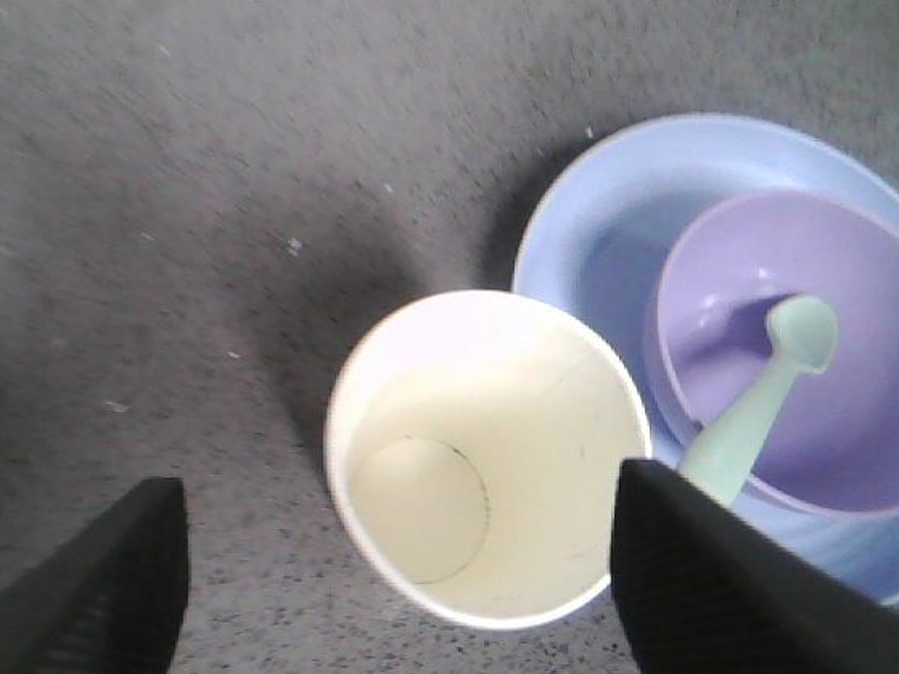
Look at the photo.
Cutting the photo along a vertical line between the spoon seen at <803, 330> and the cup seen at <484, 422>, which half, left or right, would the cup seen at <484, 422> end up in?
left

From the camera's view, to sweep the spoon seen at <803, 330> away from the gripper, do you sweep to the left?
no

